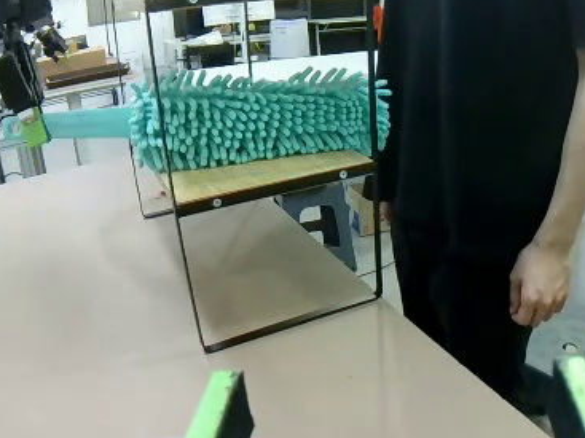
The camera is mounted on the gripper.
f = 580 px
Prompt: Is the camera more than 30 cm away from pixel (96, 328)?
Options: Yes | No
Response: Yes

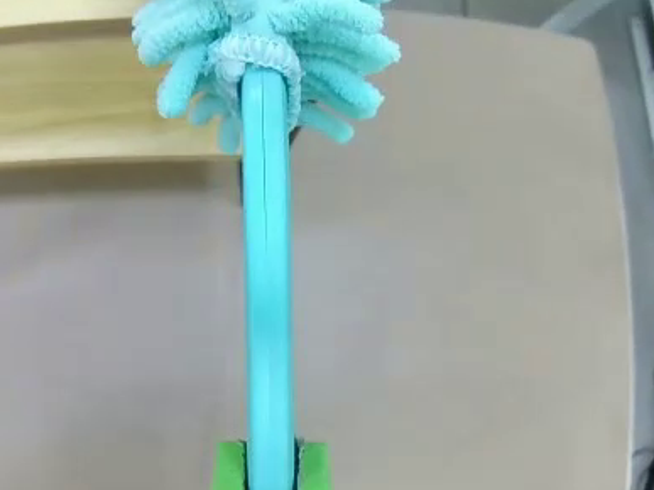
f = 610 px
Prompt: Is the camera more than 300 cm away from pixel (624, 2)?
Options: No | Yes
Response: No

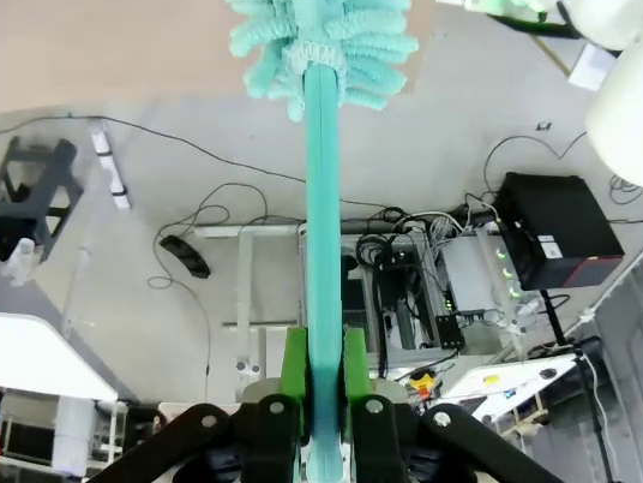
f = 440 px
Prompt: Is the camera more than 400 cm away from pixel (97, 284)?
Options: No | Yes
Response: No

